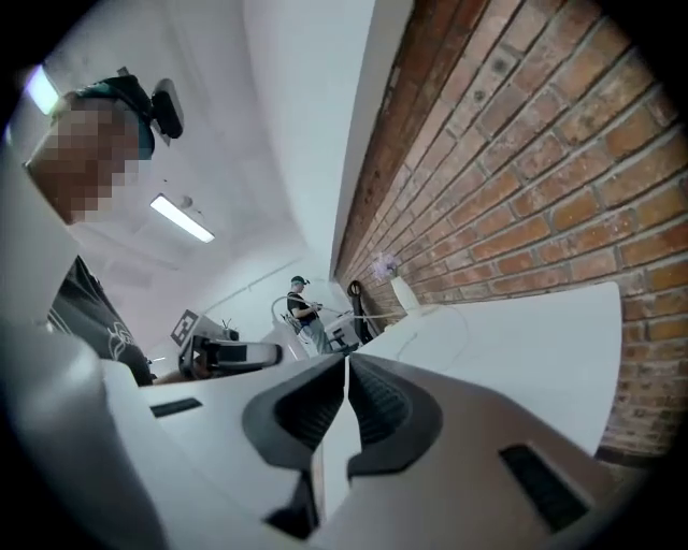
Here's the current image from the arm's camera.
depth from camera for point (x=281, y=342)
0.18 metres
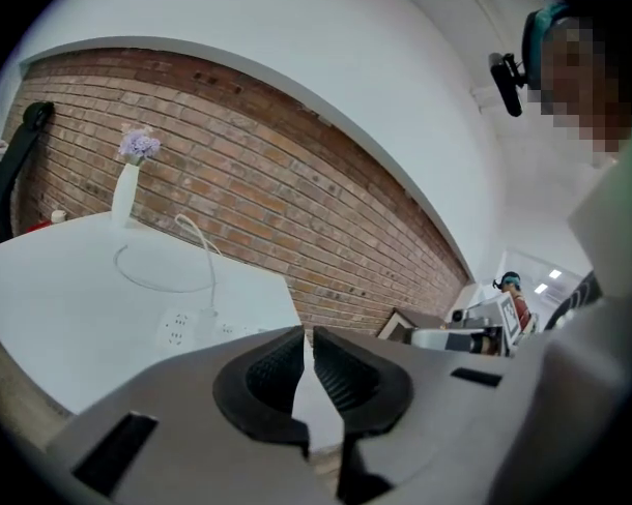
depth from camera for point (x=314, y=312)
0.86 metres
